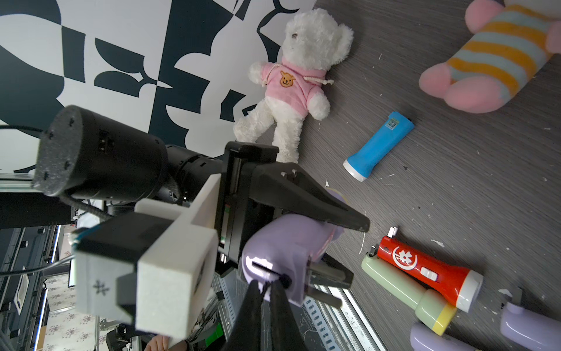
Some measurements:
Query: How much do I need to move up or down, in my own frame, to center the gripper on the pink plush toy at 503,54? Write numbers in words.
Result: ten centimetres up
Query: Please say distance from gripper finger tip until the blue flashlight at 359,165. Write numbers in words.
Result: thirty centimetres
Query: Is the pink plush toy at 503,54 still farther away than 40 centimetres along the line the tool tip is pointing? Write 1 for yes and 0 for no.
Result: 0
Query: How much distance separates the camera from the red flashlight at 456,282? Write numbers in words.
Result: twenty-four centimetres
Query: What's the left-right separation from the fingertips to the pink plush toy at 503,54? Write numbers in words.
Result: twenty-four centimetres to the right
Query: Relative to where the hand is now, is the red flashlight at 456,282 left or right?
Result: right
